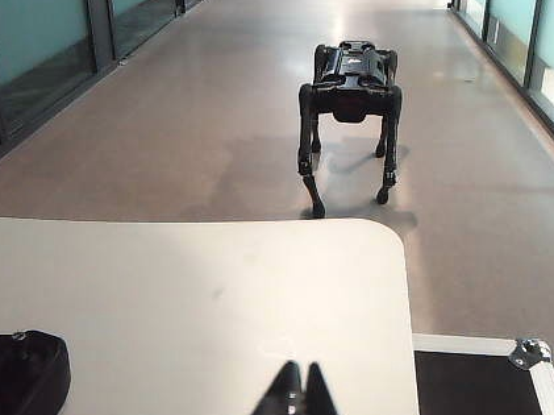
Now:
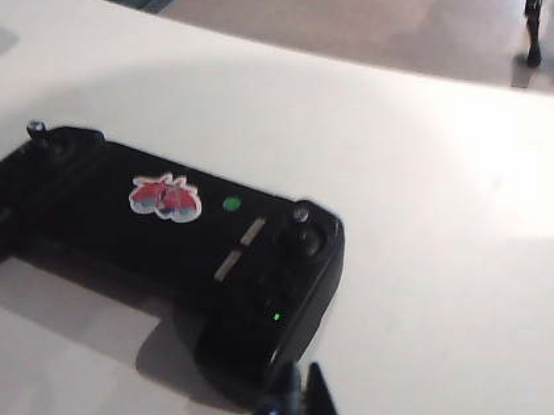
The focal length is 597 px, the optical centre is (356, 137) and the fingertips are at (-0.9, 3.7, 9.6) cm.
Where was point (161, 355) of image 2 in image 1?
out of view
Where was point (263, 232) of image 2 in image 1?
out of view
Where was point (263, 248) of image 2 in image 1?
out of view
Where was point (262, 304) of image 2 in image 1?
out of view
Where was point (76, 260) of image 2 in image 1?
out of view
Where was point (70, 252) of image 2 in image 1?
out of view
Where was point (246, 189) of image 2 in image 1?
out of view
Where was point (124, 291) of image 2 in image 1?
out of view
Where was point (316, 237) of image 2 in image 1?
[40, 358]
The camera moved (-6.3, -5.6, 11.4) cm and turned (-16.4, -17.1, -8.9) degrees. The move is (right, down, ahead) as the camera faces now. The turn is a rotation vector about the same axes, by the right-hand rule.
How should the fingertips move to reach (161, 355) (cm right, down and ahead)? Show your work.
In image 1: out of view, so can't triangulate
Depth by eye: about 30.4 cm
Right of the camera = (x - centre x) * depth / focal length = (161 - 356) * 30.4 / 597 = -9.9 cm
Down from the camera = (y - centre y) * depth / focal length = (355 - 137) * 30.4 / 597 = 11.1 cm
From the fingertips = (right, down, depth) - fingertips = (-9.9, 11.1, 30.4) - (-0.9, 3.7, 9.6) = (-9.0, 7.4, 20.8) cm
Would closing now pinch that exact spot? no
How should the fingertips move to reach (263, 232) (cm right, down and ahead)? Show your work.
In image 1: out of view, so can't triangulate
Depth by eye: about 32.7 cm
Right of the camera = (x - centre x) * depth / focal length = (263 - 356) * 32.7 / 597 = -5.1 cm
Down from the camera = (y - centre y) * depth / focal length = (232 - 137) * 32.7 / 597 = 5.2 cm
From the fingertips = (right, down, depth) - fingertips = (-5.1, 5.2, 32.7) - (-0.9, 3.7, 9.6) = (-4.2, 1.5, 23.1) cm
Would closing now pinch that exact spot? no
